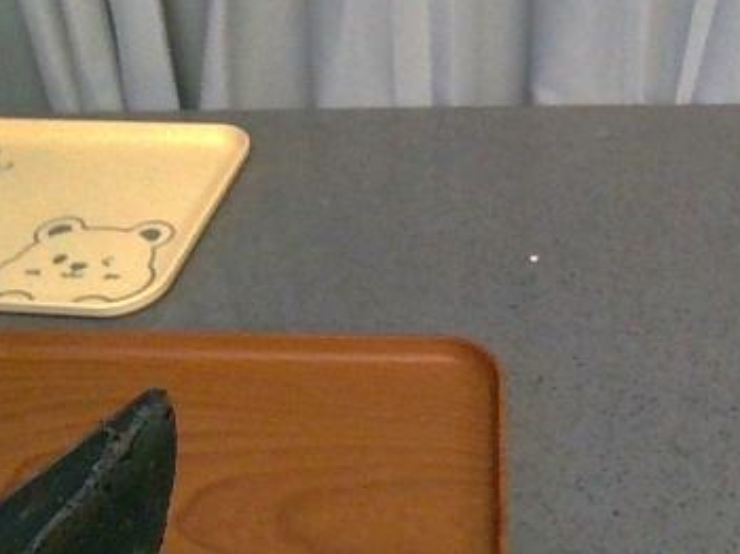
In the approach direction, what's the distance between the fingertips and the wood tray at (284, 493)?
Answer:
0.192 m
lateral/vertical alignment correction for the wood tray at (284, 493)
Answer:
0.086 m left, then 0.224 m down
